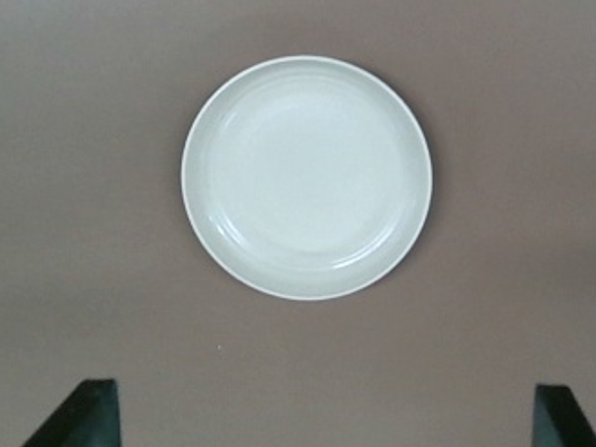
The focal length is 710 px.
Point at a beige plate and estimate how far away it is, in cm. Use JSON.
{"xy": [306, 177], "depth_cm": 57.5}
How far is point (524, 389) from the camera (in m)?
0.609
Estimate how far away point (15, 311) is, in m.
0.609
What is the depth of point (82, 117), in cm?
57.7
